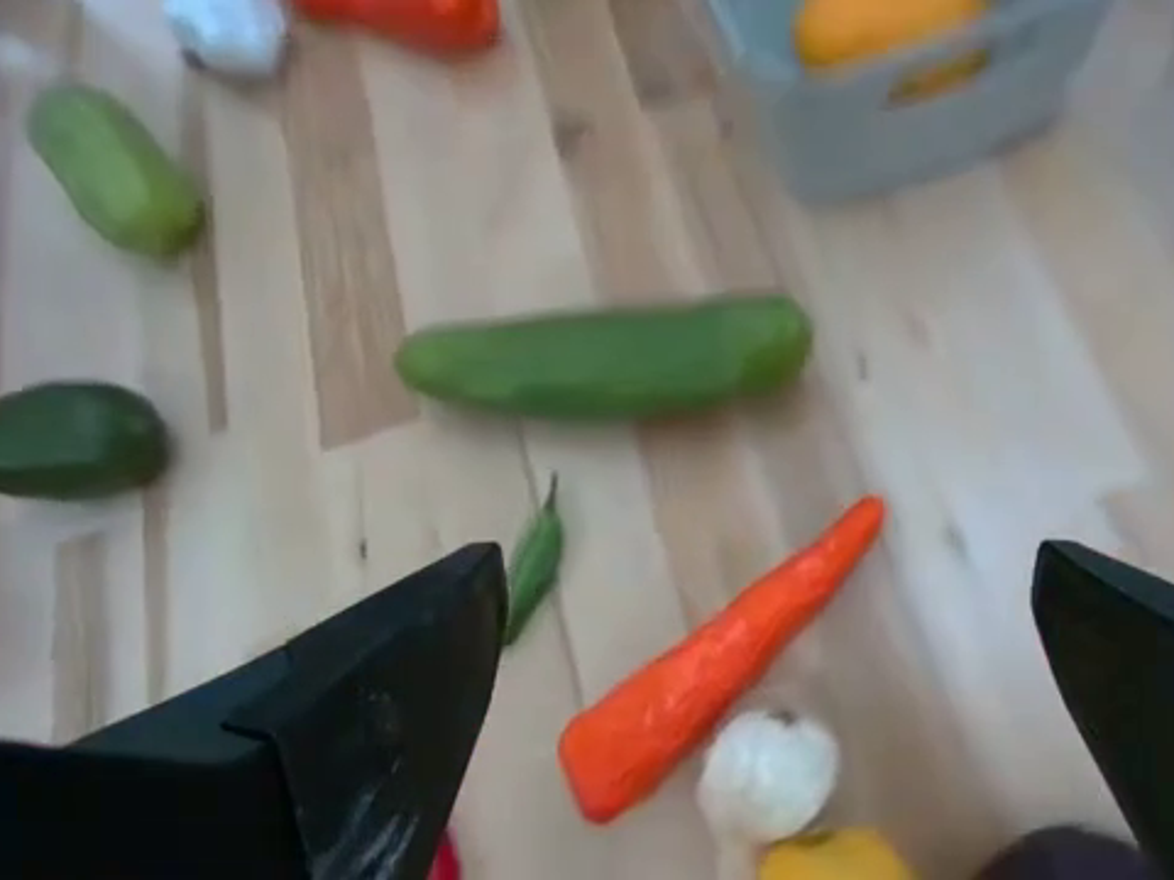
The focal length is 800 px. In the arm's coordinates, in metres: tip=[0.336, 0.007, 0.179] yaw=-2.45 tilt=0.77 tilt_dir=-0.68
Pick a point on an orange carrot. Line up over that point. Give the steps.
Orange carrot: pixel (642, 729)
Going straight down, the gripper lands at: (828, 692)
Gap right in the picture ≈ -0.058 m
Gap up in the picture ≈ -0.013 m
Picture right, in the arm's axes = (cos(yaw), sin(yaw)) = (cos(-2.45), sin(-2.45)) = (-0.770, -0.638)
Picture up, in the arm's axes = (-sin(yaw), cos(yaw)) = (0.638, -0.770)
Move = gap right × picture right + gap up × picture up = -0.058 × (-0.770, -0.638) + (-0.013) × (0.638, -0.770) = (0.036, 0.047) m
Target = tip + move = (0.336, 0.007) + (0.036, 0.047) = (0.372, 0.054) m
Distance to move = √(0.036² + 0.047²) = 0.059 m
Lined up before the move (within 0.02 m)? 0.059 ≥ 0.02, so no
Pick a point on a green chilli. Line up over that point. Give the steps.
Green chilli: pixel (536, 551)
Going straight down, the gripper lands at: (828, 692)
Gap right in the picture ≈ -0.104 m
Gap up in the picture ≈ 0.051 m
Picture right, in the arm's axes = (cos(yaw), sin(yaw)) = (cos(-2.45), sin(-2.45)) = (-0.770, -0.638)
Picture up, in the arm's axes = (-sin(yaw), cos(yaw)) = (0.638, -0.770)
Move = gap right × picture right + gap up × picture up = -0.104 × (-0.770, -0.638) + 0.051 × (0.638, -0.770) = (0.113, 0.027) m
Target = tip + move = (0.336, 0.007) + (0.113, 0.027) = (0.449, 0.034) m
Distance to move = √(0.113² + 0.027²) = 0.116 m
Lined up before the move (within 0.02 m)? 0.116 ≥ 0.02, so no
